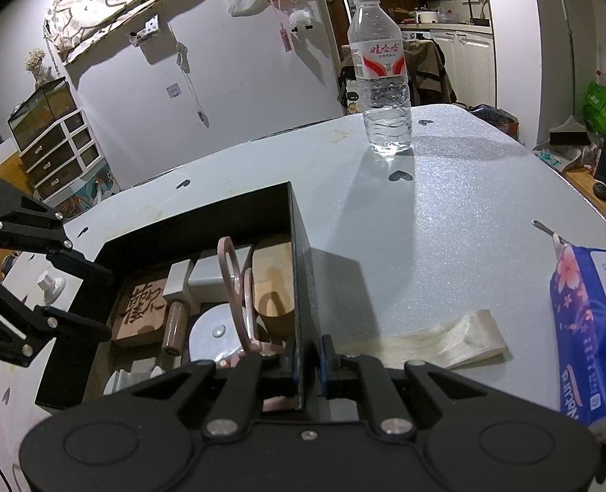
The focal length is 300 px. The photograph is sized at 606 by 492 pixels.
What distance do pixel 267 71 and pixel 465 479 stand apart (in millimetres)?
1271

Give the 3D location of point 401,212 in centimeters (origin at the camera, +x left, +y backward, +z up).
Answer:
(-9.5, -27.5, 3.3)

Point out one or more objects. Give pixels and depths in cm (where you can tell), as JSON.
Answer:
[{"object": "clear water bottle", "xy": [383, 83]}, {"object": "black box", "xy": [301, 247]}, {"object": "blue tissue pack", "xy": [589, 331]}, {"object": "cream strip", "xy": [433, 343], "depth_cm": 16.6}]

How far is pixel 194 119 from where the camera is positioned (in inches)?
44.99

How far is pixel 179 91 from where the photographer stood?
105.5 centimetres

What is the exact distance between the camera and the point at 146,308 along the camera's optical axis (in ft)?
0.756

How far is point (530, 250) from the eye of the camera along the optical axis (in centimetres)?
19.8

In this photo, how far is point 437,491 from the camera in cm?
3.1

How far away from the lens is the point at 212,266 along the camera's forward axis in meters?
0.234

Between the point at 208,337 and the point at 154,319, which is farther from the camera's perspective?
the point at 154,319

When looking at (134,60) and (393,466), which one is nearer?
(393,466)

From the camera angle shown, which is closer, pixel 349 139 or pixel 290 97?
pixel 349 139

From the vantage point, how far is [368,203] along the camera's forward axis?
0.298 m

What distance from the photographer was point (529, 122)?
118.6 cm

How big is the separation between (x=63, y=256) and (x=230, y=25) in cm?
114.5

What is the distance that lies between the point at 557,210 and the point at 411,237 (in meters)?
0.173

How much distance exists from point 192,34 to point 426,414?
4.308 ft

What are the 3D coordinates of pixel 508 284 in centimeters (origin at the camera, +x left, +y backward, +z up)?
(-15.4, -18.3, -2.6)
